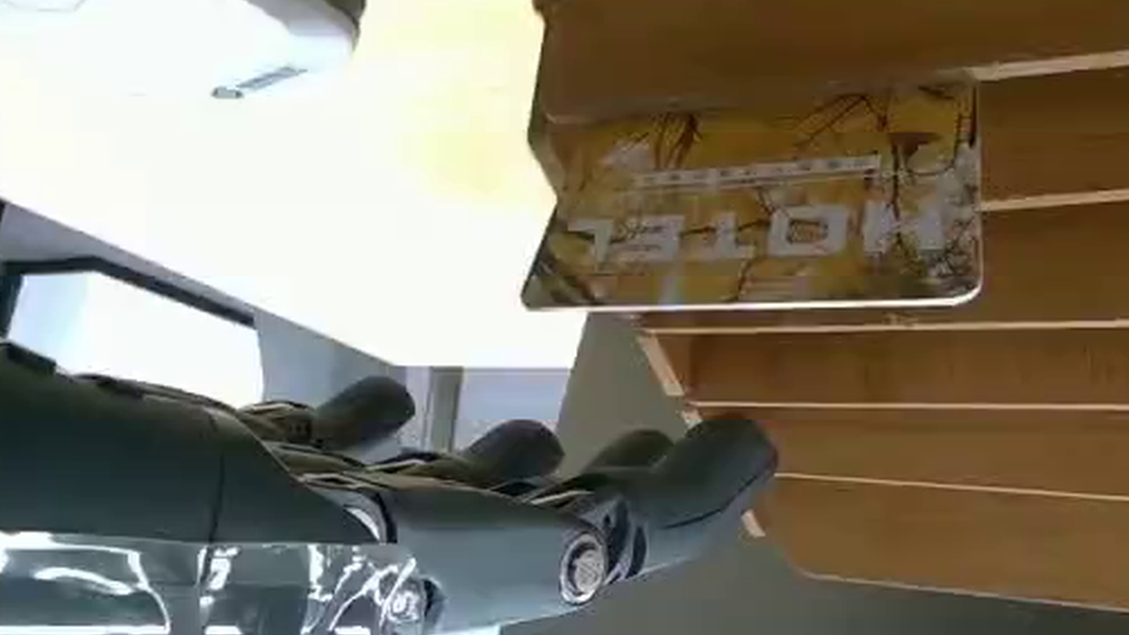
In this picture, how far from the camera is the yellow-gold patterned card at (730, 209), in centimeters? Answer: About 12.3 cm from the camera.
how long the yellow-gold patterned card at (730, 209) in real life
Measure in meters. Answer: close to 0.053 m
